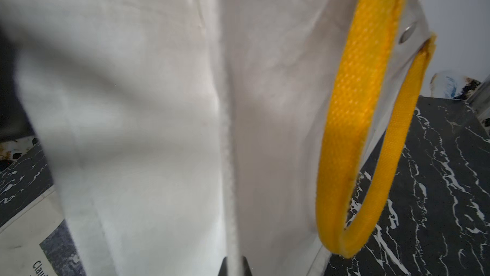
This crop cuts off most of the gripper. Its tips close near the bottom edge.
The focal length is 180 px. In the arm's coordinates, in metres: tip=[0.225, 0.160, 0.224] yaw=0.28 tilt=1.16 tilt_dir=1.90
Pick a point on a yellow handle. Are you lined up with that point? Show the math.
Yellow handle: pixel (365, 57)
Going straight down, the gripper lands at: (237, 265)
Error right in the image ~ 0.062 m
Error up in the image ~ 0.058 m
Image right, in the arm's axes = (cos(yaw), sin(yaw)) = (cos(0.28), sin(0.28)) = (0.961, 0.276)
Image up, in the arm's axes = (-sin(yaw), cos(yaw)) = (-0.276, 0.961)
Move = error right * image right + error up * image up = 0.062 * (0.961, 0.276) + 0.058 * (-0.276, 0.961) = (0.044, 0.073) m
Goal = tip + move = (0.225, 0.160) + (0.044, 0.073) = (0.269, 0.233) m
Distance to move = sqrt(0.044**2 + 0.073**2) = 0.085 m
Lined up (within 0.02 m)? 0.085 >= 0.02, so no
